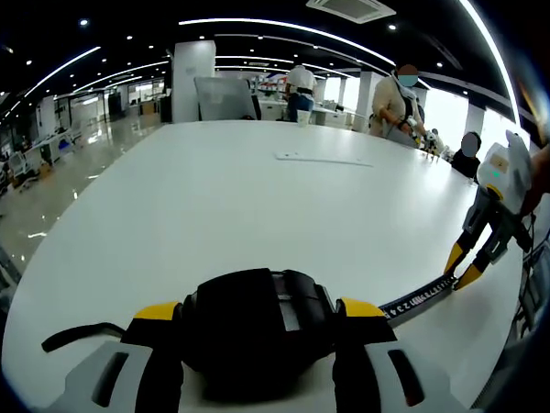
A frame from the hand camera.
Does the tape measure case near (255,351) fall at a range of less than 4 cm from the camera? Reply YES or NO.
NO

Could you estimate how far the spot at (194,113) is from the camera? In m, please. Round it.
3.93 m, roughly.

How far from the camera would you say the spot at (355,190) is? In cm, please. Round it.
38 cm from the camera.

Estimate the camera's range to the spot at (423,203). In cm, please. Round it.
Approximately 39 cm.

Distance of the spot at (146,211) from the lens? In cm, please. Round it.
About 24 cm from the camera.

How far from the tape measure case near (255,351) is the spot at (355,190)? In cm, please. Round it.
Best guess: 37 cm.

